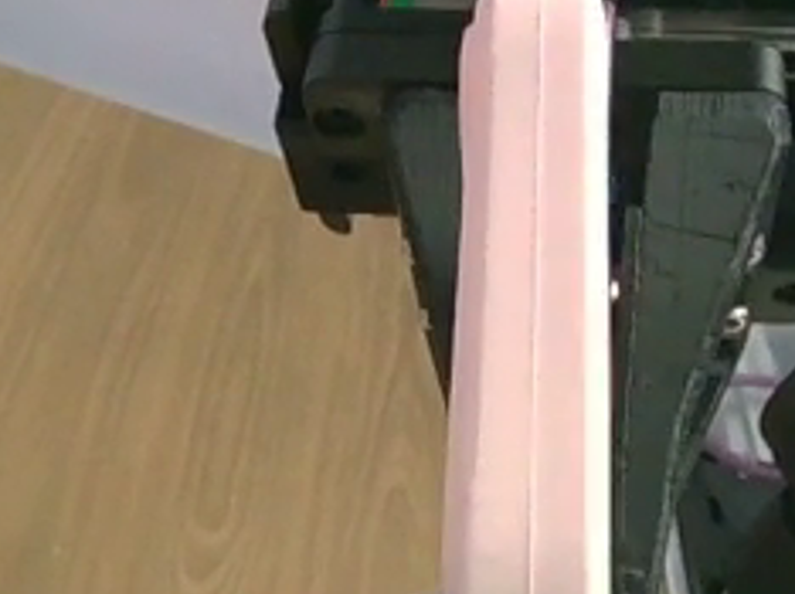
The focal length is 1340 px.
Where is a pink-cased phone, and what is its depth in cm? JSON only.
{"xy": [528, 358], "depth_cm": 10.2}
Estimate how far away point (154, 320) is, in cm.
57.6
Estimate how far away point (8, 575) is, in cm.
44.9
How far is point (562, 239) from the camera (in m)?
0.107
